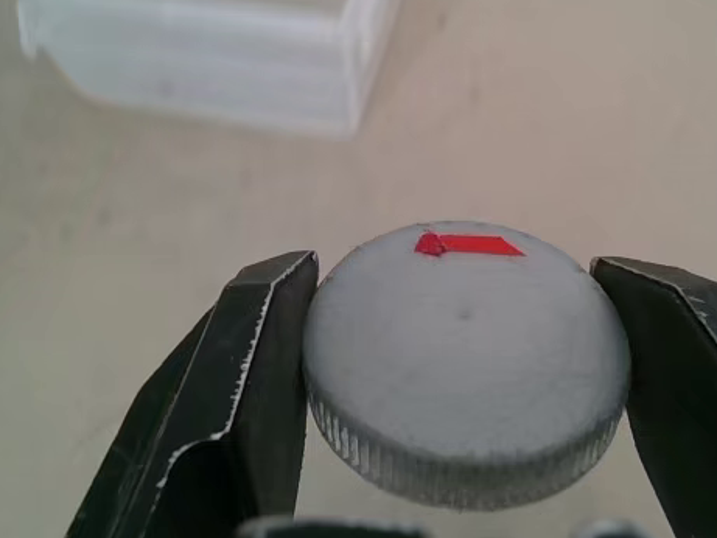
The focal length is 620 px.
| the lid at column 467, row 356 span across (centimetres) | 4 |
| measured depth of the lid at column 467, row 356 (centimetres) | 8 |
